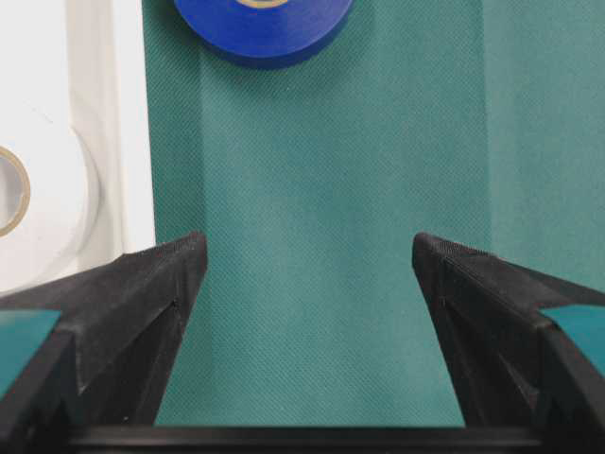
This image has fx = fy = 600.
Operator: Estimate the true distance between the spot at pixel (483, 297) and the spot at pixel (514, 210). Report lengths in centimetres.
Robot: 14 centimetres
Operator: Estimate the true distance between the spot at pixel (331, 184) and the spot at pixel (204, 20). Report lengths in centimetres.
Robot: 8 centimetres
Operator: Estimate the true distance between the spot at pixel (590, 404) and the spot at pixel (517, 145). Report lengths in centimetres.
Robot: 18 centimetres
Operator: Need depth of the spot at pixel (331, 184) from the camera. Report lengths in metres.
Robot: 0.24 metres
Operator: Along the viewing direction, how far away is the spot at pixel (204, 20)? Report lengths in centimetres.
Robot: 23 centimetres
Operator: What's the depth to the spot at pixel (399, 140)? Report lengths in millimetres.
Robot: 244 millimetres
